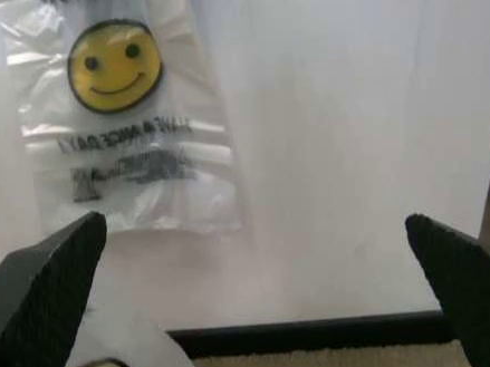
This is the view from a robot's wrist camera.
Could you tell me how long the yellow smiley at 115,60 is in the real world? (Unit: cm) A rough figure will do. 12
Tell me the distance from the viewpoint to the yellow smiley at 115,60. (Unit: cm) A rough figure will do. 47
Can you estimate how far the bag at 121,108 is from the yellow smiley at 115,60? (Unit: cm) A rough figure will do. 5
